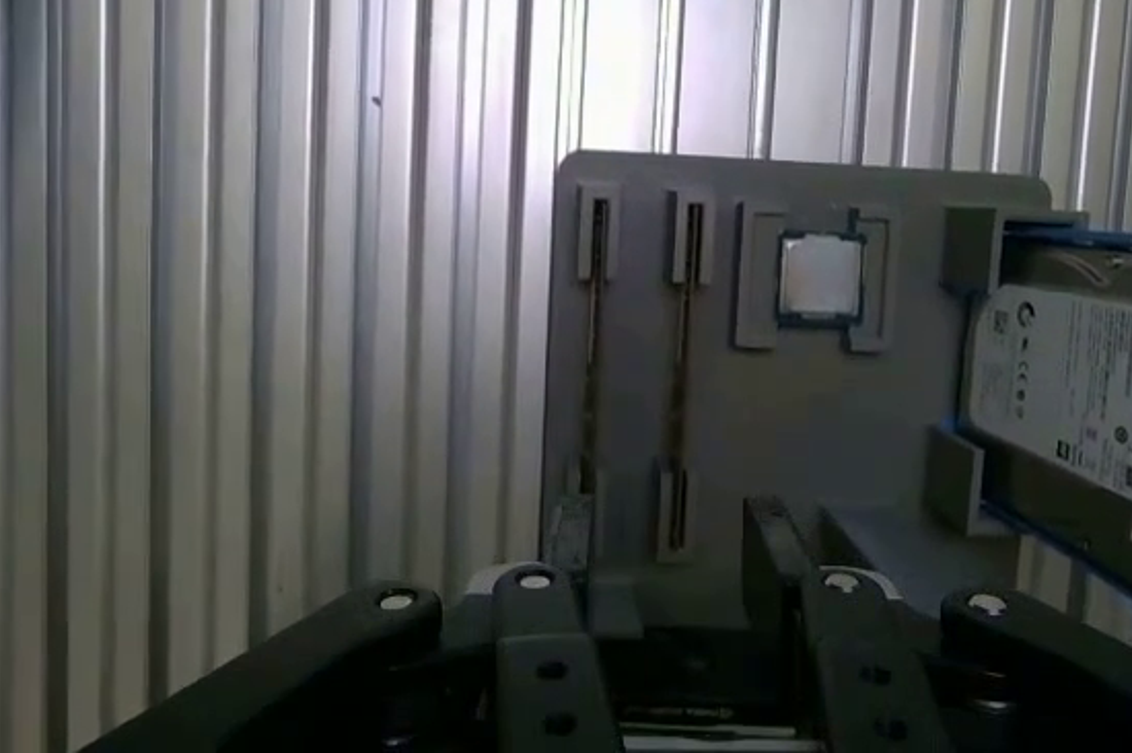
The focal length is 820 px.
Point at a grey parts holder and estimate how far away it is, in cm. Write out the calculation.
Location: (809, 412)
Edges: (548, 358), (958, 385)
Size in the image = sqrt((958 - 548)**2 + (385 - 358)**2) = 411 px
Actual size ~ 17.1 cm
Distance from the camera = focal length * actual size / size in the image = 820 * 17.1 / 411 = 34.1 cm
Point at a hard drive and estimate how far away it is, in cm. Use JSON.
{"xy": [1116, 373], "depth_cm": 24.8}
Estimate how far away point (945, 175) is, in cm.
33.3
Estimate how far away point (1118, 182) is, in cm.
34.6
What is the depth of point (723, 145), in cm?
33.1
